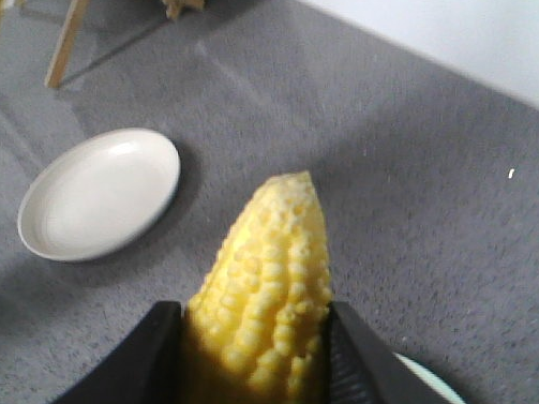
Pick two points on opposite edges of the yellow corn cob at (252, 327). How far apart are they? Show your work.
Real size: about 2.9 cm
Endpoints: (184, 325), (320, 330)
Size in the image = sqrt((320 - 184)^2 + (330 - 325)^2) = 136 px
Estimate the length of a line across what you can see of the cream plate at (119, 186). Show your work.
Real size: about 19.7 cm
Endpoints: (21, 235), (178, 157)
Size in the image = sqrt((178 - 21)^2 + (235 - 157)^2) = 175 px
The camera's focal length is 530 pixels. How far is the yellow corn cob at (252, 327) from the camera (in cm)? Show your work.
Distance from the camera = focal length * real size / size in the image = 530 * 2.9 / 136 = 11.3 cm
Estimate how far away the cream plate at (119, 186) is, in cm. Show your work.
Distance from the camera = focal length * real size / size in the image = 530 * 19.7 / 175 = 59.7 cm
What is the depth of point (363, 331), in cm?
10.1
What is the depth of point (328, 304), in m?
0.114
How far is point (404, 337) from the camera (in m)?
0.424
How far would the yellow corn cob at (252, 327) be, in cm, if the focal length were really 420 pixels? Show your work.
Distance from the camera = focal length * real size / size in the image = 420 * 2.9 / 136 = 9.0 cm
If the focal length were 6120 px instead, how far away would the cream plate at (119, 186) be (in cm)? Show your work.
Distance from the camera = focal length * real size / size in the image = 6120 * 19.7 / 175 = 688.9 cm
